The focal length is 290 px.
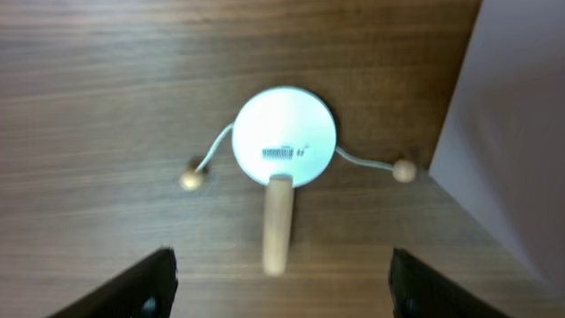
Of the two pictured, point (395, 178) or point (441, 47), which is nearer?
point (441, 47)

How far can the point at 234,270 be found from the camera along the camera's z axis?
0.614 feet

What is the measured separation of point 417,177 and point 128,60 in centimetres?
15.9

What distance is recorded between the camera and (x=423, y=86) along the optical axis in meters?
0.14

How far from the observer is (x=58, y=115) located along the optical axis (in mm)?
147

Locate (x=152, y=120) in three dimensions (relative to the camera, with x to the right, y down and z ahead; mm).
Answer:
(-66, -20, 148)

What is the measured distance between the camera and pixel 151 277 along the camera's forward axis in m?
0.08

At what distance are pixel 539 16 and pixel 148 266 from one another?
0.18 meters

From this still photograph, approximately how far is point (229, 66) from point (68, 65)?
0.253 ft

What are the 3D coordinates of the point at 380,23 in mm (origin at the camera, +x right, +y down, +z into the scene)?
(44, -61, 129)

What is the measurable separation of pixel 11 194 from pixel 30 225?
0.02 m

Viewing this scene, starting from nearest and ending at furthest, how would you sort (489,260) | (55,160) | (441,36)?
(441,36), (55,160), (489,260)

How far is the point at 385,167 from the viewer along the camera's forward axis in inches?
6.17

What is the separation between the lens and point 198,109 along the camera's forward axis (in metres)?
0.15

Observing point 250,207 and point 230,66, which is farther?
point 250,207

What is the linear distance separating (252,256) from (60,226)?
0.12 metres

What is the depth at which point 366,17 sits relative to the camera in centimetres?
12.8

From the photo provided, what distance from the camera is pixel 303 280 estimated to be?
0.19 meters

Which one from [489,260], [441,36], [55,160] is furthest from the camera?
[489,260]

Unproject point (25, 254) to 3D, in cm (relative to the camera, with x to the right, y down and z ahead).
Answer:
(-16.3, 6.1, 18.4)

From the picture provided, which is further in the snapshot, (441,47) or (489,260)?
(489,260)

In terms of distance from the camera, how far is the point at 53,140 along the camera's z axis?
6.02 inches

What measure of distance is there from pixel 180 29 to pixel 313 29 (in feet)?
0.20
